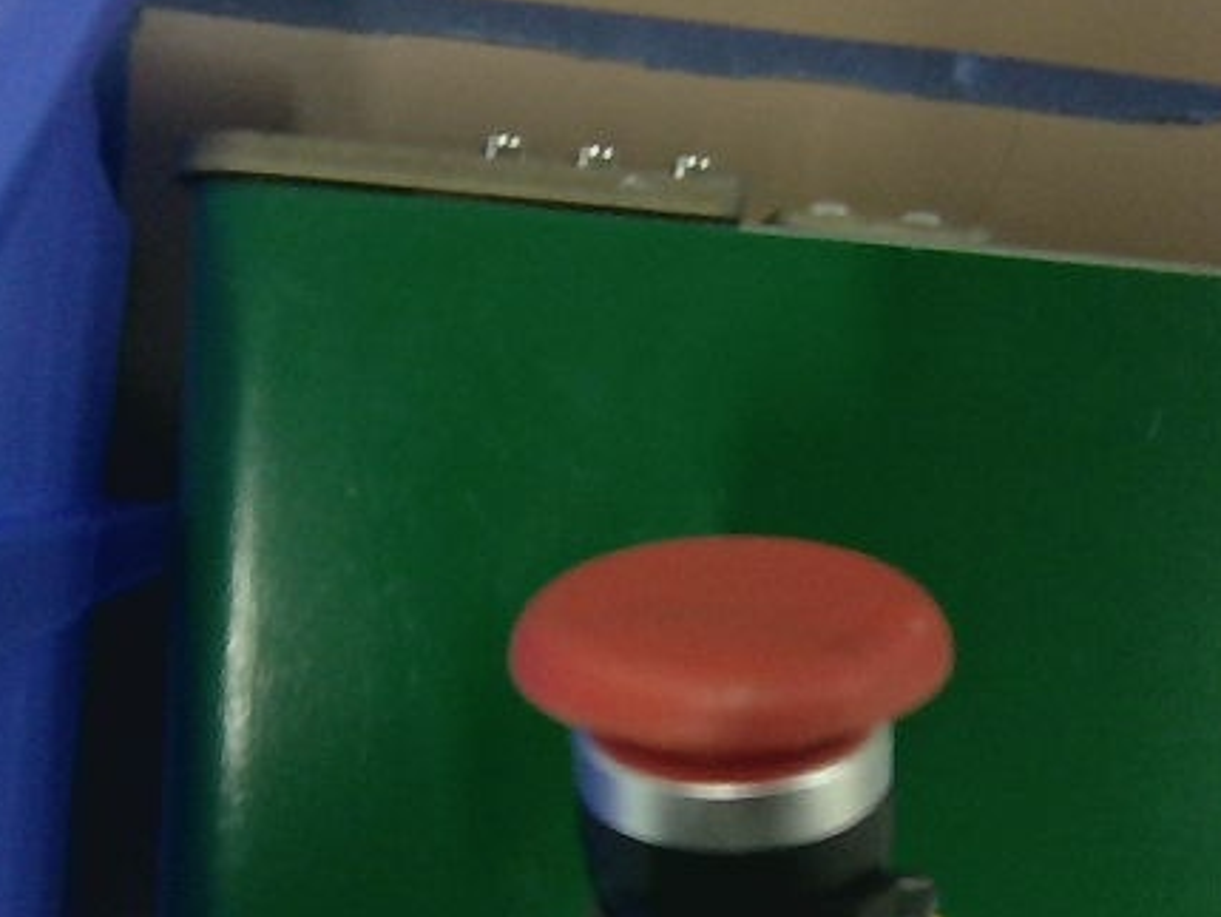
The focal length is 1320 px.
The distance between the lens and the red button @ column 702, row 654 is 13.3 cm.
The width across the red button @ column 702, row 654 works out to 4.7 cm.
